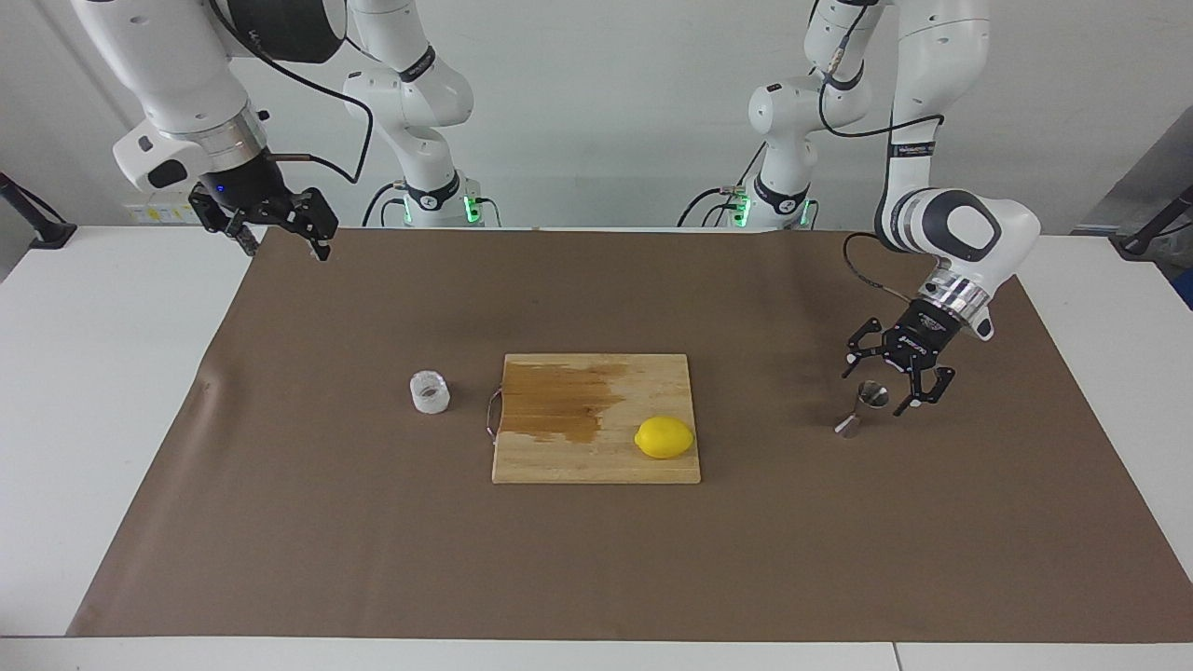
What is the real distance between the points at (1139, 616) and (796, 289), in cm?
69.9
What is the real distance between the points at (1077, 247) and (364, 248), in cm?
153.8
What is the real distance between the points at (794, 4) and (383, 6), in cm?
104.9
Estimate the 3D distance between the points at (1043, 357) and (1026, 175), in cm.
122.1
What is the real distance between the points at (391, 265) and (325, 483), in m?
0.468
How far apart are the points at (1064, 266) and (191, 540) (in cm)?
169.3
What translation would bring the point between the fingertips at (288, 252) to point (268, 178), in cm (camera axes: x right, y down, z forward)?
4.3, -6.1, -11.9
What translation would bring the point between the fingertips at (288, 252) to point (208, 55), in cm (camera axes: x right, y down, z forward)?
5.6, -13.6, -23.2
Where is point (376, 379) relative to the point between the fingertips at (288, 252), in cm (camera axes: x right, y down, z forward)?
-0.2, 18.5, 29.3
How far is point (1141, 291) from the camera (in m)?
1.178
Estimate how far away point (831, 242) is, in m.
1.225
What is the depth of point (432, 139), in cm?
122.0
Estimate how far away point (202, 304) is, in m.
1.109
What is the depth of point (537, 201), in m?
2.003
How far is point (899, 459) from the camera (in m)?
0.939
